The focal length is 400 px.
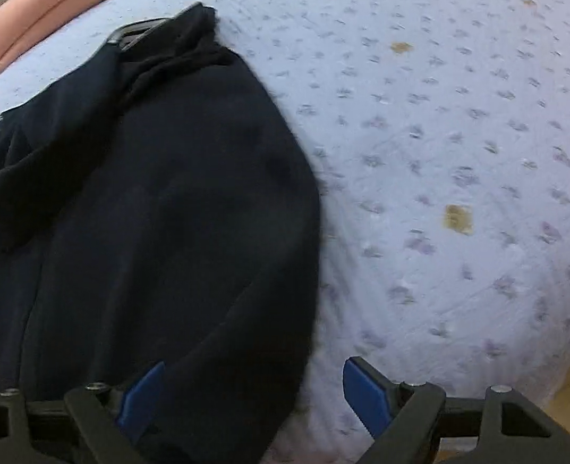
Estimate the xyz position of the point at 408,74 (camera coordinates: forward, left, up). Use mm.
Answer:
(322, -111, 142)

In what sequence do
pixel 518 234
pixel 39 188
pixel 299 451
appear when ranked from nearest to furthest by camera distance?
1. pixel 299 451
2. pixel 518 234
3. pixel 39 188

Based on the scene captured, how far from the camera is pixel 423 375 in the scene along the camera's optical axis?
0.638 feet

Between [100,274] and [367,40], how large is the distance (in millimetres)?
344

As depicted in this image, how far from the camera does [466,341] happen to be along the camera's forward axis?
0.196m

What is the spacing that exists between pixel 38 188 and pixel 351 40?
13.90 inches

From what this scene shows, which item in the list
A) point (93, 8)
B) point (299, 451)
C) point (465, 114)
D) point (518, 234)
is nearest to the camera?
point (299, 451)

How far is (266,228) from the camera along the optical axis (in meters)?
0.259

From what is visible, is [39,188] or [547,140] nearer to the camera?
[547,140]

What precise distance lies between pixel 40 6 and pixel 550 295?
1492mm

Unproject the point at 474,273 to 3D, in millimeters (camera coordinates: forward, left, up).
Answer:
(209, -110, -22)

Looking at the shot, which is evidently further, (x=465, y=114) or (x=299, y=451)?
(x=465, y=114)

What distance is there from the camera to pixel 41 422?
0.068m

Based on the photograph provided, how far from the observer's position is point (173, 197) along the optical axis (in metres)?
0.296

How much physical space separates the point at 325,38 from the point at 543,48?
0.794ft

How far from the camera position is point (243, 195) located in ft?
0.928

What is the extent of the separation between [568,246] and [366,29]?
318 mm

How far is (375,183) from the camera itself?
0.262 metres

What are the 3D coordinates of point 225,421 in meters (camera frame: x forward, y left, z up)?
(0.185, 0.030, -0.097)

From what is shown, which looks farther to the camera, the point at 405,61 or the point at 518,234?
the point at 405,61

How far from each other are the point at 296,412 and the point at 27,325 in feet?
0.682

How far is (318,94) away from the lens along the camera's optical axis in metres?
0.336

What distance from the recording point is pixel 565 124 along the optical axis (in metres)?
0.246
